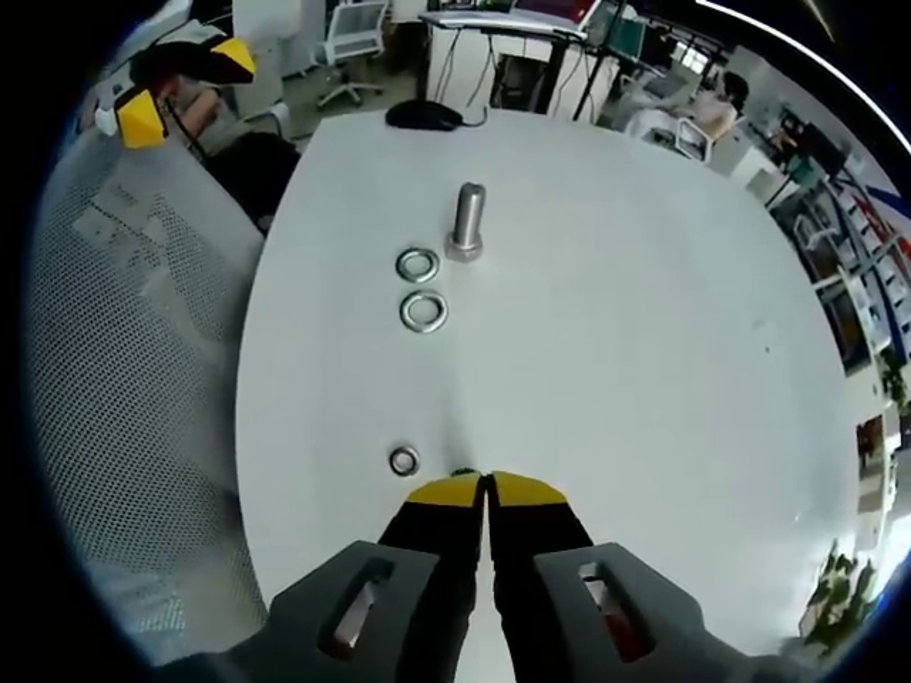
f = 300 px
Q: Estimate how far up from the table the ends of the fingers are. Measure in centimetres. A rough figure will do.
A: The drop is 6 cm.
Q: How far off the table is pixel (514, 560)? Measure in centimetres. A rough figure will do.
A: Its height is 12 cm.
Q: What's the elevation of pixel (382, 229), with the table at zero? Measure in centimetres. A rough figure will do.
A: Its height is 0 cm.
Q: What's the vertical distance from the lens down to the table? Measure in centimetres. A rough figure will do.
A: It's 20 cm up.
